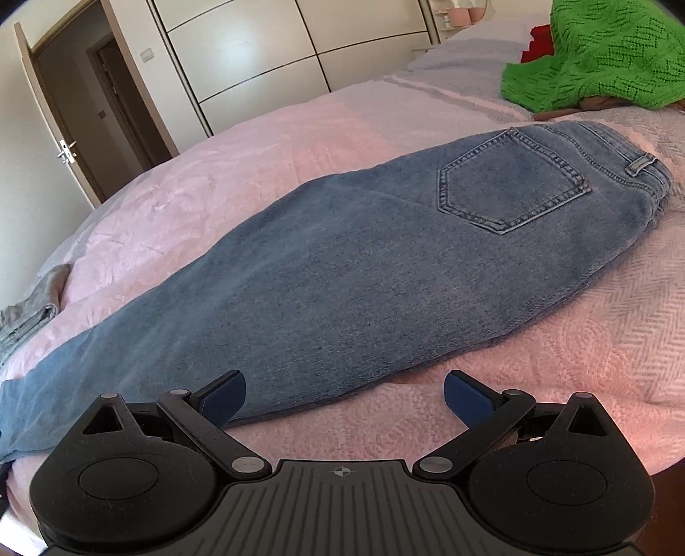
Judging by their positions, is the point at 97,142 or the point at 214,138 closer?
the point at 214,138

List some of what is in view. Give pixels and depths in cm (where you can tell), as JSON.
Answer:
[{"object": "green knit", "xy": [608, 51]}, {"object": "pink bedspread", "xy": [300, 128], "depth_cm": 74.1}]

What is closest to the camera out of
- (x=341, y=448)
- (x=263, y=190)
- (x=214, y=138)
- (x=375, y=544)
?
(x=375, y=544)

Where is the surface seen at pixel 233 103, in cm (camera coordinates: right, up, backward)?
(-73.9, 130.4, -177.9)

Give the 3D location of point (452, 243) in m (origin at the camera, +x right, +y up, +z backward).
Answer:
(0.083, 0.039, -0.227)

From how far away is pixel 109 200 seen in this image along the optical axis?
1031mm

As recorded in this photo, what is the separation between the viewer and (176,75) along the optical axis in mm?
1517

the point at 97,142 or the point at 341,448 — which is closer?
the point at 341,448

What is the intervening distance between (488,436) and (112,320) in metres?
0.380

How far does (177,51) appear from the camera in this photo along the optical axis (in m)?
1.418

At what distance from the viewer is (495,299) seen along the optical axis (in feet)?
0.609

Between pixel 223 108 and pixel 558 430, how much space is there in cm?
233.1

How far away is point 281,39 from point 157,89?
896 millimetres

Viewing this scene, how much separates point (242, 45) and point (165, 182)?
4.721 ft

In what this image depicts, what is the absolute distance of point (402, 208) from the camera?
0.893 feet

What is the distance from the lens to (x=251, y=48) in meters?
1.551

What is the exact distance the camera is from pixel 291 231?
0.308 m

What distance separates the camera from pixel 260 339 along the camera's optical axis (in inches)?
8.58
